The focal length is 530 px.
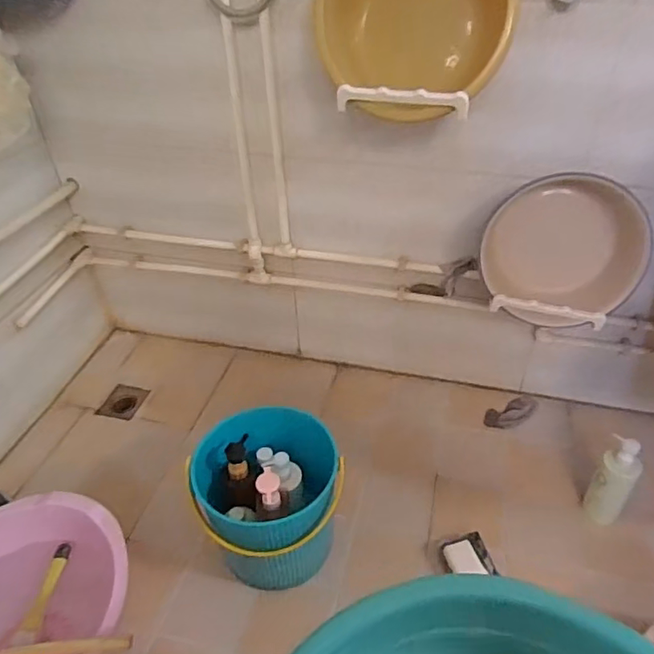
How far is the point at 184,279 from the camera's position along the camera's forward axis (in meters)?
1.456

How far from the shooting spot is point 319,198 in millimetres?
1184

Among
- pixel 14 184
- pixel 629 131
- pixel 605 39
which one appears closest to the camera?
pixel 605 39

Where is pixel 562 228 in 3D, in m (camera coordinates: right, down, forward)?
(0.467, -0.195, 1.046)

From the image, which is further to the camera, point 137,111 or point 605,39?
point 137,111

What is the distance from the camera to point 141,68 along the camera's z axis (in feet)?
3.977

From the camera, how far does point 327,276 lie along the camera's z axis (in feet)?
4.328

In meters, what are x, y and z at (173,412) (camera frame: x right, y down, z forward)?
(-0.404, 0.225, 1.416)

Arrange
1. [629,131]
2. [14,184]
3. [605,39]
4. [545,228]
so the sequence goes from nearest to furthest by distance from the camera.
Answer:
1. [605,39]
2. [629,131]
3. [545,228]
4. [14,184]

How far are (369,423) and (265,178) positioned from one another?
1.982ft

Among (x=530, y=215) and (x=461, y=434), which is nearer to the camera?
(x=530, y=215)

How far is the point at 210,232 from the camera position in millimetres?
1516

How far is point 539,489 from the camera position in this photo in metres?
1.145

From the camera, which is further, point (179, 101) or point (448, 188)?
point (179, 101)

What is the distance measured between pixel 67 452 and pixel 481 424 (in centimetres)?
100.9

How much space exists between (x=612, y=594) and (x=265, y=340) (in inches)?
39.15

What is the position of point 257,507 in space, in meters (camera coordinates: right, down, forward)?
(-0.120, 0.311, 0.921)

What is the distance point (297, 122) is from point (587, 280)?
26.08 inches

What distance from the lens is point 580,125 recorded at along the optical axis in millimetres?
977

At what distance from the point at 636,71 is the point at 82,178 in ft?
4.023

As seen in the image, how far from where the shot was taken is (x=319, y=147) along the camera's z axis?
1.119m

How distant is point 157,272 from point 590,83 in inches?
43.22

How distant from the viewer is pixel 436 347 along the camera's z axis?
135.1cm
